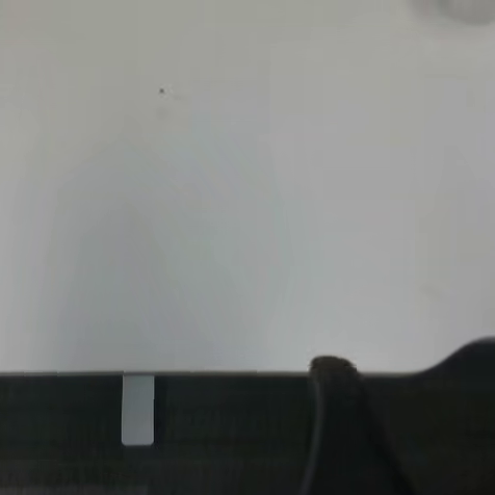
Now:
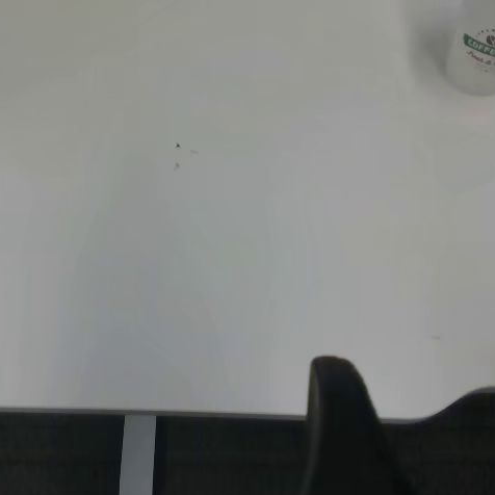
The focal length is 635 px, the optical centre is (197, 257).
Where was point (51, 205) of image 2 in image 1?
[34, 162]
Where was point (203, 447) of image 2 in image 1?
[201, 388]
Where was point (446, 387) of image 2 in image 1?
[443, 338]
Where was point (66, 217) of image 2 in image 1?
[50, 175]
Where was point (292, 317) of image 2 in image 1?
[287, 272]
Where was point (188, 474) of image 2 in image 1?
[187, 414]
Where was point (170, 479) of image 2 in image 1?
[169, 420]
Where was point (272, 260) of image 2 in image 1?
[266, 214]
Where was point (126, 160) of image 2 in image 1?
[110, 111]
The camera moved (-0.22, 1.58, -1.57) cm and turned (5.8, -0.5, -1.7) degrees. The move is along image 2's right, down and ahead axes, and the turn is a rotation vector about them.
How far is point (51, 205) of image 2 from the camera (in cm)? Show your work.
In image 1: (34, 162)
Lens distortion: small
With the camera's turn undone = (34, 162) rotated by (-5.8, 0.5, 1.7) degrees = (43, 222)
Disparity in y = 222 − 205 = 17 px
Pixels from centre = 222 − 257 = -35 px
Depth = (focal length × move down − pixels from centre × move ahead) ÷ disparity = (635 × 1.58 − (-35) × (-1.57)) ÷ 17 = (1003.3 − 54.95) ÷ 17 = 948.35 ÷ 17 = 55.8 cm
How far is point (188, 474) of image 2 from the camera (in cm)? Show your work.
In image 1: (187, 414)
Lens distortion: small
With the camera's turn undone = (187, 414) rotated by (-5.8, 0.5, 1.7) degrees = (187, 484)
Disparity in y = 484 − 474 = 10 px
Pixels from centre = 484 − 257 = 227 px
Depth = (focal length × move down − pixels from centre × move ahead) ÷ disparity = (635 × 1.58 − 227 × (-1.57)) ÷ 10 = (1003.3 − (-356.39)) ÷ 10 = 1359.69 ÷ 10 = 136.0 cm
